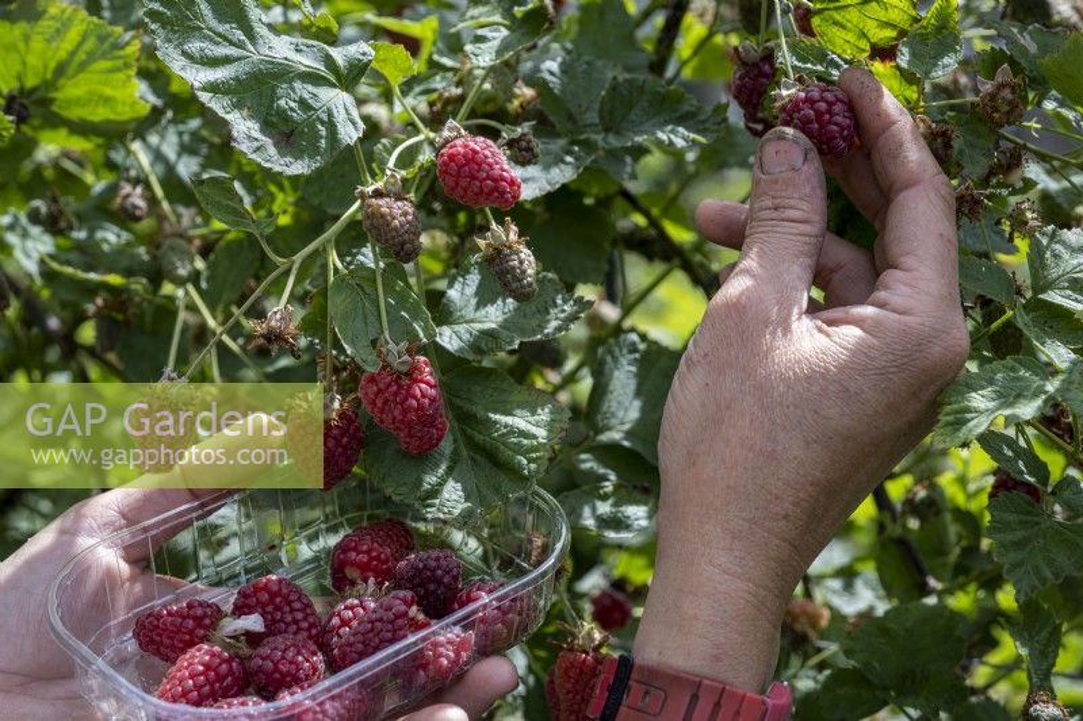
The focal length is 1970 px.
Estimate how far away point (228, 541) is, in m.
0.802
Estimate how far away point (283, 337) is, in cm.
68.1
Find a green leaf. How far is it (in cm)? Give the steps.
Position in the image: (473, 445)
Edges: (383, 489), (559, 405)
Apparent size = √((559 − 383)² + (489 − 405)²) = 195 px
True size ≈ 7.2 cm
Depth = focal length × true size ÷ apparent size = 1970 × 7.2 ÷ 195 = 72.7 cm
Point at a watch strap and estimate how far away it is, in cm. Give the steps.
Position in the image: (680, 697)
Edges: (596, 691), (791, 708)
Apparent size = √((791 − 596)² + (708 − 691)²) = 196 px
True size ≈ 6.8 cm
Depth = focal length × true size ÷ apparent size = 1970 × 6.8 ÷ 196 = 68.3 cm
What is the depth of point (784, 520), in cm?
69.1
